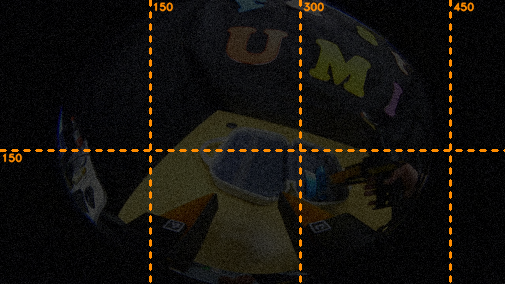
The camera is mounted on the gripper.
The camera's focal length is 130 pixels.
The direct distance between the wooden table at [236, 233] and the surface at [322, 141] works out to 650mm.
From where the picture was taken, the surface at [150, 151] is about 550mm away.
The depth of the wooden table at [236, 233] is 209mm.
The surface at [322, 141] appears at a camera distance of 632mm.
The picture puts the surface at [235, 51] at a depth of 450mm.
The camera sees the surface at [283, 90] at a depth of 550mm.
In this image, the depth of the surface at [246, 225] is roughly 231mm.
